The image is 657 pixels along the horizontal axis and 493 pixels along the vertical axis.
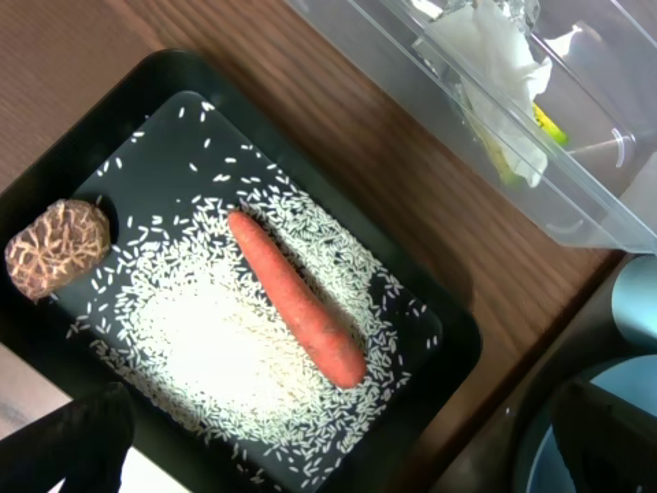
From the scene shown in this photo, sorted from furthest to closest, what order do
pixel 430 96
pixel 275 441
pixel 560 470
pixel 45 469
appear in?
pixel 560 470 > pixel 275 441 > pixel 430 96 > pixel 45 469

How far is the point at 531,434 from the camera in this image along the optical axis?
12.30 inches

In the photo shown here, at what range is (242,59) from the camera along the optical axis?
30.3 cm

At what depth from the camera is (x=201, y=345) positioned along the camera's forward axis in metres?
0.291

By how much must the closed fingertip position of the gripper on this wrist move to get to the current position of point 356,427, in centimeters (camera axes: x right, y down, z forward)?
(1.7, 9.2, 21.2)

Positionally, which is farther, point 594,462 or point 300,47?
point 300,47

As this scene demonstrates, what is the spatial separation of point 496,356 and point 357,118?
0.203 meters

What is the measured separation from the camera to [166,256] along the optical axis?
0.288 meters

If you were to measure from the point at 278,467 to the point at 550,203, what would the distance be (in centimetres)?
25.3

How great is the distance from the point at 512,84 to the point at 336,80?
119 millimetres

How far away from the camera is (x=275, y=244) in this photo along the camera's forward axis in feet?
0.981

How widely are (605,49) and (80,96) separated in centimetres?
35.7

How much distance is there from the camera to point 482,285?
327 mm

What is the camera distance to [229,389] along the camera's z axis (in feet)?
0.963

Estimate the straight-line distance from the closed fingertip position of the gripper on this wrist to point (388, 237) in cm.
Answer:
20.6

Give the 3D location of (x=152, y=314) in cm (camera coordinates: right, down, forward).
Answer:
(-11.2, 4.3, 28.7)

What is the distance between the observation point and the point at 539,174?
0.260 meters

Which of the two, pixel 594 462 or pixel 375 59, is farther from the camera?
pixel 375 59

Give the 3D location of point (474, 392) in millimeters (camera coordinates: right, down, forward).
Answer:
(108, 108, 324)

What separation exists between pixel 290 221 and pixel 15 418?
8.22 inches

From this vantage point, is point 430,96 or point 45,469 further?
point 430,96

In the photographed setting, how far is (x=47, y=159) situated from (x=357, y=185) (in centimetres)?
18.8

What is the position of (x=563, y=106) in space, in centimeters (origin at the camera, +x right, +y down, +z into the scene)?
(18.4, -11.0, 33.9)

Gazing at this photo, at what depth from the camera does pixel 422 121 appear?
1.033 feet

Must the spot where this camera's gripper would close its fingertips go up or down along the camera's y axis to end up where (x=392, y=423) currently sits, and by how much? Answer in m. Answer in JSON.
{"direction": "down", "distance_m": 0.087}

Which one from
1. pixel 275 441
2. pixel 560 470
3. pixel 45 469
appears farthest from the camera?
pixel 560 470

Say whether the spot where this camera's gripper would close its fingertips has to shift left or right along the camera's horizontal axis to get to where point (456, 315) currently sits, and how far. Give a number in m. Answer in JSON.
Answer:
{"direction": "right", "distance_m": 0.085}
